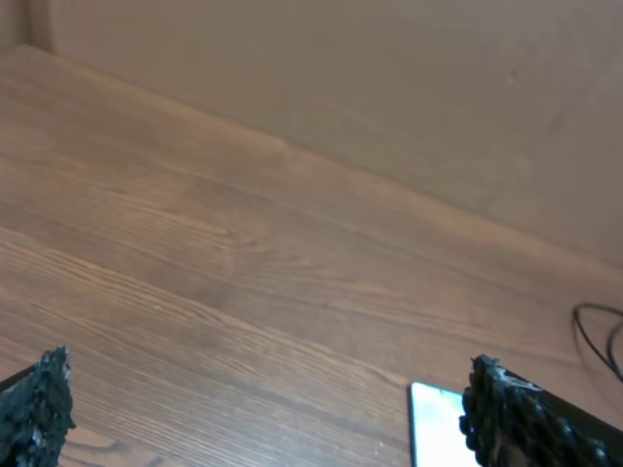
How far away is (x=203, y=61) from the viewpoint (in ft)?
2.21

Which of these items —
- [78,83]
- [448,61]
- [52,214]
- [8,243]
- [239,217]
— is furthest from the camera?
[78,83]

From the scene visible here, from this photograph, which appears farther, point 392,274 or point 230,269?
point 392,274

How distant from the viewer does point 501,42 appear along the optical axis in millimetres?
599

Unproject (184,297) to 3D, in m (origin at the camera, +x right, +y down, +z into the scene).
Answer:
(-0.144, 0.073, 0.468)

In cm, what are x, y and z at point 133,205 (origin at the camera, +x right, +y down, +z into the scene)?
(-23.4, -3.7, 53.4)

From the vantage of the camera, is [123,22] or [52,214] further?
[123,22]

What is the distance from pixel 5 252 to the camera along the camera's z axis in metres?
0.43

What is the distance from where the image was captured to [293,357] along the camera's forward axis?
1.526 feet

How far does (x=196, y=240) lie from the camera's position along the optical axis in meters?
0.53

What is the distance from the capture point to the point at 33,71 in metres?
0.65

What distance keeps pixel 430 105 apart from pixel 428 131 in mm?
44

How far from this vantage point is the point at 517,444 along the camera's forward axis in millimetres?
85

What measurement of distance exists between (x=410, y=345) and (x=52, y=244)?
442 millimetres

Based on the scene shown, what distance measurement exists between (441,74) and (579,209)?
0.34 meters

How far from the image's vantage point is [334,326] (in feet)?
1.68

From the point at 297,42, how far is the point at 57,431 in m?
0.64

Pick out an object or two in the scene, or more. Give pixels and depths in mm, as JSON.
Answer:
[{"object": "phone", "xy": [432, 418], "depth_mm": 466}]
